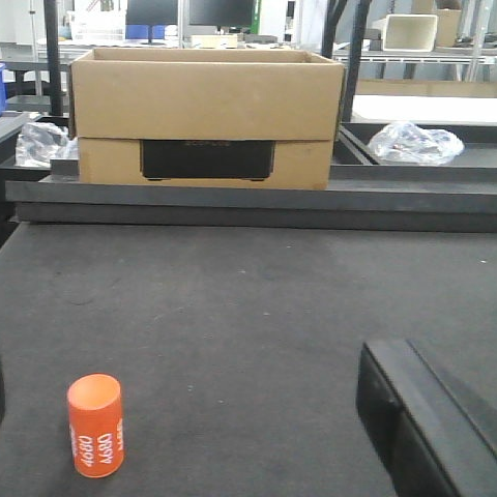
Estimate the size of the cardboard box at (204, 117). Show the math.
Actual size ≈ 45.5 cm
Edges: (75, 115), (336, 120)
Size in the image = sqrt((336 - 75)^2 + (120 - 115)^2) = 261 px
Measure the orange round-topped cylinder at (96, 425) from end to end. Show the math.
Actual size ≈ 9.0 cm
Edges: (92, 374), (100, 476)
Size in the image = sqrt((100 - 92)^2 + (476 - 374)^2) = 102 px
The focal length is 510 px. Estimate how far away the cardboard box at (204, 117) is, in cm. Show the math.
Distance = focal length * actual size / size in the image = 510 * 45.5 / 261 = 88.9 cm
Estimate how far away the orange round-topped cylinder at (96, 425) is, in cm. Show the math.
Distance = focal length * actual size / size in the image = 510 * 9.0 / 102 = 45.0 cm
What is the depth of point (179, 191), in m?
0.917
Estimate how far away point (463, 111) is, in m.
2.105
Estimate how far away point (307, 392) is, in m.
0.564
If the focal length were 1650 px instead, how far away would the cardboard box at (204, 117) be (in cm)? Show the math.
Distance = focal length * actual size / size in the image = 1650 * 45.5 / 261 = 287.6 cm
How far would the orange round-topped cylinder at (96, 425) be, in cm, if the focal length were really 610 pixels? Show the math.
Distance = focal length * actual size / size in the image = 610 * 9.0 / 102 = 53.8 cm
